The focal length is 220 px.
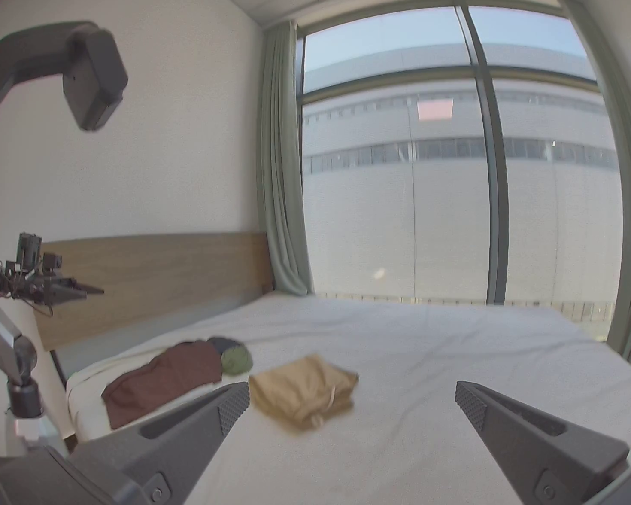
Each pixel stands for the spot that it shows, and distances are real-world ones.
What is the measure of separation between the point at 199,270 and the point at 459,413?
133.3 cm

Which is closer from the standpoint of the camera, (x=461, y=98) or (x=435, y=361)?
(x=435, y=361)

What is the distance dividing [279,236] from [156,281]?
0.859 m

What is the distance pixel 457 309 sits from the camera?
105.3 cm

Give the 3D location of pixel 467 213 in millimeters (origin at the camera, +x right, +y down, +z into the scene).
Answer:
(980, -279, 1246)

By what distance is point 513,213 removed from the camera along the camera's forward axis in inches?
40.83

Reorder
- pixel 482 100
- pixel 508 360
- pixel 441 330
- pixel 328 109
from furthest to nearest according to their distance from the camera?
pixel 328 109 > pixel 482 100 > pixel 441 330 > pixel 508 360

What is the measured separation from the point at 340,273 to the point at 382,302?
42.5 centimetres

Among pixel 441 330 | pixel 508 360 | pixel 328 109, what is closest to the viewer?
pixel 508 360

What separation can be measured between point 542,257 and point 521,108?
102.5 centimetres

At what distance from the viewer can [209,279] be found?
127.3 cm

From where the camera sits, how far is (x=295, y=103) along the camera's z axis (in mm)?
1618

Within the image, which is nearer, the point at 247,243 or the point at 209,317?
the point at 209,317

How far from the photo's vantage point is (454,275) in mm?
1301

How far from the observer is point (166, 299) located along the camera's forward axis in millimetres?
1020

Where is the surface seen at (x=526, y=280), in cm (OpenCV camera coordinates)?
(129.7, 14.8, 99.9)

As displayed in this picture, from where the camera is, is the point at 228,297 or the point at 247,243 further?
the point at 247,243

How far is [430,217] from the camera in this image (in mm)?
1358

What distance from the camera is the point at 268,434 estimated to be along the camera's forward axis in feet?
1.302

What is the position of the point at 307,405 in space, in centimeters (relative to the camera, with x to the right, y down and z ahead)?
(-2.8, 34.1, 43.8)

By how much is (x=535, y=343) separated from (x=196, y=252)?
5.520 ft

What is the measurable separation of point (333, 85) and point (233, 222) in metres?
1.315

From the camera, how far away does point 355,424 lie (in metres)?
0.406
